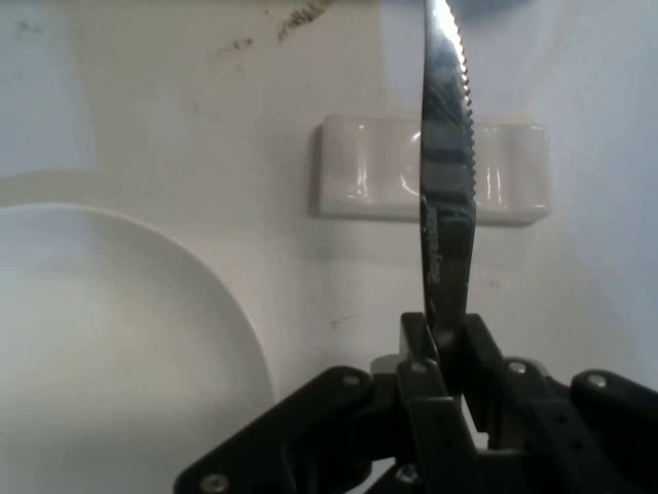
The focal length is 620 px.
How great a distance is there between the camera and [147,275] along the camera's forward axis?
272mm

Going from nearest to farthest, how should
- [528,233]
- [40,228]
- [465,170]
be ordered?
[465,170] < [40,228] < [528,233]

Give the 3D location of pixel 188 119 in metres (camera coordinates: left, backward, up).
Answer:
(0.066, -0.292, 0.059)

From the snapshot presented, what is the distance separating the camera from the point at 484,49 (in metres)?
0.30

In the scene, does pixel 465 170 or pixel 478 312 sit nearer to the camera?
pixel 465 170

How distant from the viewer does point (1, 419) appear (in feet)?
0.88

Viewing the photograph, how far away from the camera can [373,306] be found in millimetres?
291

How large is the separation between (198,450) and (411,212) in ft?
0.46

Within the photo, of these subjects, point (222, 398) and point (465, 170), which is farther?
point (222, 398)

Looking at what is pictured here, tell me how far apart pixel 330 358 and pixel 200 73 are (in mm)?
147

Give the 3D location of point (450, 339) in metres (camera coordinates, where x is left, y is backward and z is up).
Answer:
(-0.033, -0.170, -0.025)

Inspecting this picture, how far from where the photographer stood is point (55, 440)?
0.882 ft

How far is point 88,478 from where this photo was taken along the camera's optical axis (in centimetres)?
26.8

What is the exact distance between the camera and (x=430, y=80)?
161 mm

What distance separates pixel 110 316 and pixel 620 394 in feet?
0.70

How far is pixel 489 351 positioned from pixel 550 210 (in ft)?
0.48

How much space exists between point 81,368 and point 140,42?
0.15m

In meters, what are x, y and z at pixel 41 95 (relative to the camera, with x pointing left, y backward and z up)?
(0.132, -0.288, 0.069)

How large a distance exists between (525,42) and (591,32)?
0.111ft

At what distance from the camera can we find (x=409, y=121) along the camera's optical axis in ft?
0.93

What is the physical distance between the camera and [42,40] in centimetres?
29.0

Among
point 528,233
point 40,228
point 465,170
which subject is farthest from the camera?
point 528,233
